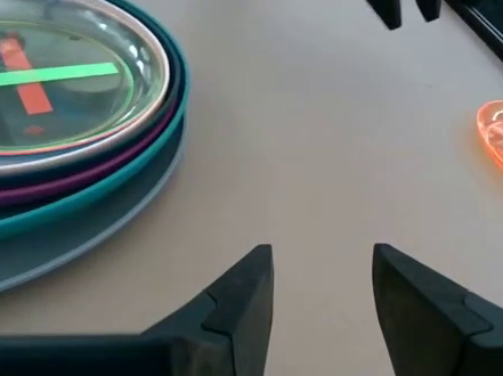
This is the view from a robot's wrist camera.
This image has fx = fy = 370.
1. To line the hand up with the green plate seen at (x=30, y=84), how far left or right, and how far up or down in centimeters?
16.0 left, then 4.7 up
2. Tell me the along-axis distance from the gripper's tips to the green plate seen at (x=30, y=84). (Unit: centimeters) Just the number.
12.9
